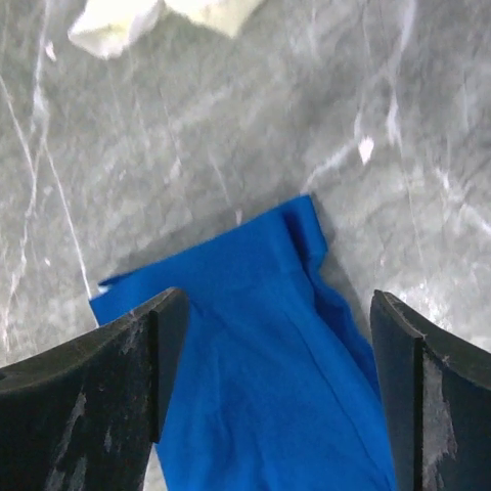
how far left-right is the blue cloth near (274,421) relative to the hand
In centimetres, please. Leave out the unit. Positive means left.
0.7
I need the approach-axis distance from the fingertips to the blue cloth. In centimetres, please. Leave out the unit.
0.6
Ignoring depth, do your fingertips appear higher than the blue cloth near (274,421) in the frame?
yes
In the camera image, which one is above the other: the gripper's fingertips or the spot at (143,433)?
the gripper's fingertips
